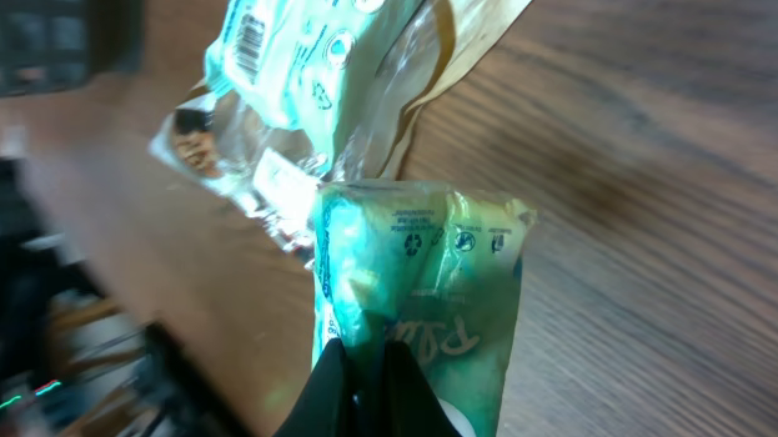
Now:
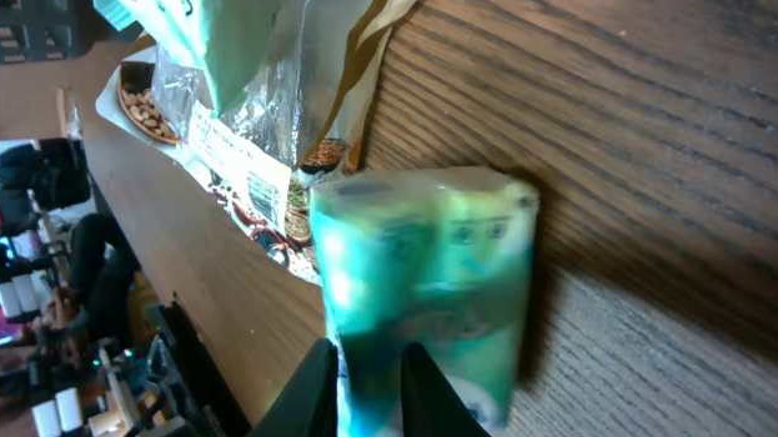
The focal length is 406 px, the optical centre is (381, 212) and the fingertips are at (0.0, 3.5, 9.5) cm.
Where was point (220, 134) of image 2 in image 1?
[289, 174]
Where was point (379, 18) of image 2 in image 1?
[422, 98]
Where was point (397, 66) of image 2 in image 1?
[427, 128]
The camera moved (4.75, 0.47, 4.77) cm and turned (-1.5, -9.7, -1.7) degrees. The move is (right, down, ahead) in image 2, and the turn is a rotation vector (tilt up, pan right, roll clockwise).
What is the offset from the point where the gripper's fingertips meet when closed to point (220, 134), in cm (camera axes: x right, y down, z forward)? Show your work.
Match in image 1: (289, 174)
Lens distortion: small
Corrected for the turn = (289, 174) rotated by (1.5, 9.7, 1.7) degrees = (360, 163)
Parallax in x = 360 - 220 = 140 px
Pixels from centre = 360 - 381 = -21 px
Depth = (focal length * move right - pixels from centre * move ahead) / parallax = (406 * 4.75 - (-21) * 4.77) / 140 = (1928.5 - (-100.17)) / 140 = 2028.67 / 140 = 14.5 cm
Right of the camera = (x - centre x) * depth / focal length = (220 - 381) * 14.5 / 406 = -5.8 cm
Down from the camera = (y - centre y) * depth / focal length = (134 - 212) * 14.5 / 406 = -2.8 cm
Offset = (right, down, depth) - fingertips = (-5.8, -2.8, 14.5) - (0.0, 3.5, 9.5) = (-5.8, -6.3, 5.0) cm
Between the fingers? no
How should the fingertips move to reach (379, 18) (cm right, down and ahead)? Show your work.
Match in image 1: (422, 98)
Lens distortion: small
Corrected for the turn = (422, 98) rotated by (1.5, 9.7, 1.7) degrees = (498, 85)
Parallax in x = 498 - 379 = 119 px
Pixels from centre = 498 - 381 = 117 px
Depth = (focal length * move right - pixels from centre * move ahead) / parallax = (406 * 4.75 - 117 * 4.77) / 119 = (1928.5 - 558.09) / 119 = 1370.41 / 119 = 11.5 cm
Right of the camera = (x - centre x) * depth / focal length = (379 - 381) * 11.5 / 406 = -0.1 cm
Down from the camera = (y - centre y) * depth / focal length = (18 - 212) * 11.5 / 406 = -5.5 cm
Offset = (right, down, depth) - fingertips = (-0.1, -5.5, 11.5) - (0.0, 3.5, 9.5) = (-0.1, -9.0, 2.0) cm
Between the fingers? no
